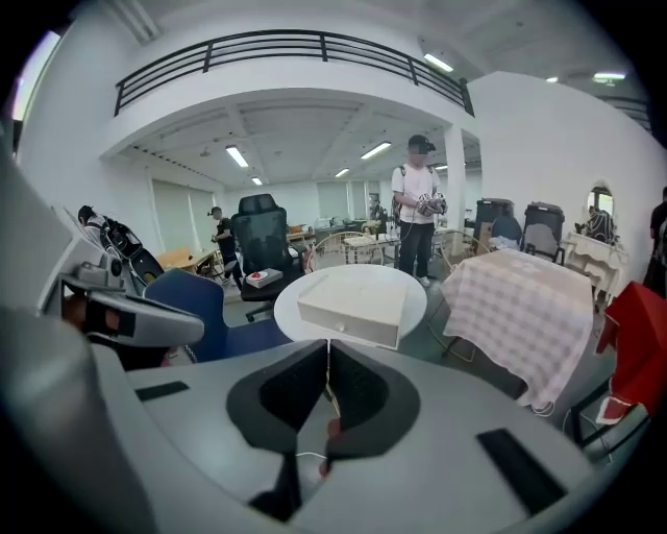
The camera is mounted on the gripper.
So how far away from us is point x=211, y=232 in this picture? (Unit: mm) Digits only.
4882

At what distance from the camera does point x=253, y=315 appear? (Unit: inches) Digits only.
60.7

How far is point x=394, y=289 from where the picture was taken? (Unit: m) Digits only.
0.350

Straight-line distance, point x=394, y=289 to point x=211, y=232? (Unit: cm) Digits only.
653.7

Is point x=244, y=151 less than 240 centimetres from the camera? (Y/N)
N

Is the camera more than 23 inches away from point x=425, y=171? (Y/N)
Y

